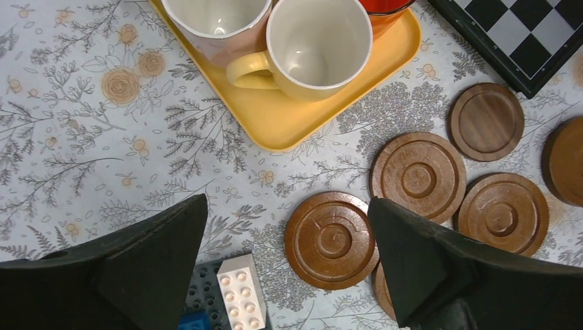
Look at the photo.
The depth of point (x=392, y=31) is 12.8 in.
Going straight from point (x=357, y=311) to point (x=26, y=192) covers 15.3 in.
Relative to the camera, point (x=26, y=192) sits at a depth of 12.3 in.
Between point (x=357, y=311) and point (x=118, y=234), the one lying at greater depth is point (x=357, y=311).
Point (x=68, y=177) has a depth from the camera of 12.4 in.
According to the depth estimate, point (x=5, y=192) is 12.3 in from the camera.
